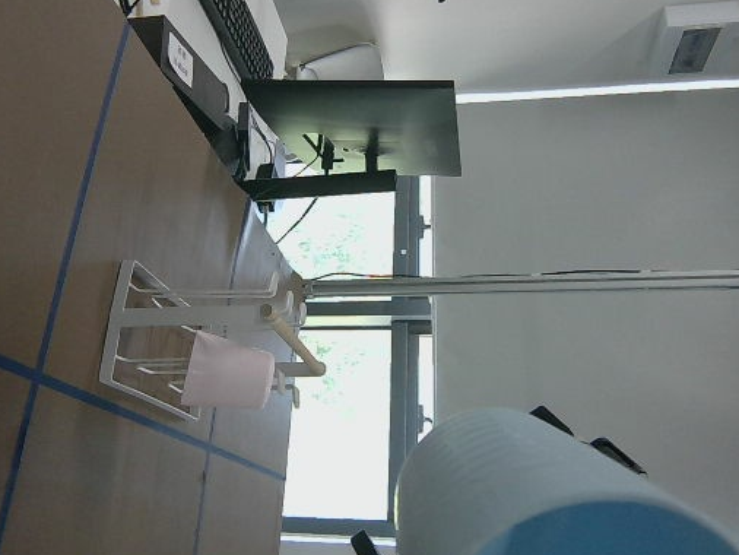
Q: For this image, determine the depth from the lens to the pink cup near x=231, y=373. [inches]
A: Roughly 26.2 inches from the viewpoint.
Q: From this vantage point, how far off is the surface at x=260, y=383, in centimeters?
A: Around 67.3 centimeters.
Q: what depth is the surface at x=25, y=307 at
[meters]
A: Depth: 0.564 meters.
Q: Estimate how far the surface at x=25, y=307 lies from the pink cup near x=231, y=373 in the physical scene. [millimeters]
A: Estimated: 195 millimeters.
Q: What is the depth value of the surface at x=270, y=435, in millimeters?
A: Estimated at 1220 millimeters.
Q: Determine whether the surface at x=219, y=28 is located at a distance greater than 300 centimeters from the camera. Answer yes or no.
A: no
